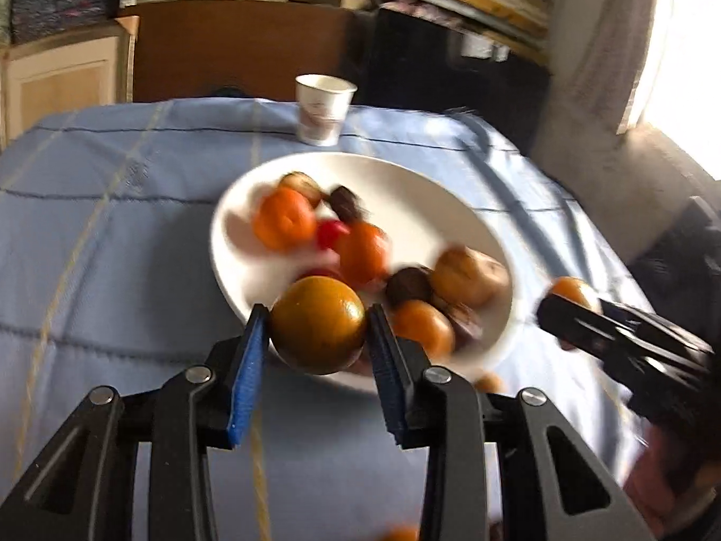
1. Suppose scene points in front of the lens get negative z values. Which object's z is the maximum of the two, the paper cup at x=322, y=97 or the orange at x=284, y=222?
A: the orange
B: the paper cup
A
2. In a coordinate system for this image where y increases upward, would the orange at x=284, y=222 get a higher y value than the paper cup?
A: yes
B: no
B
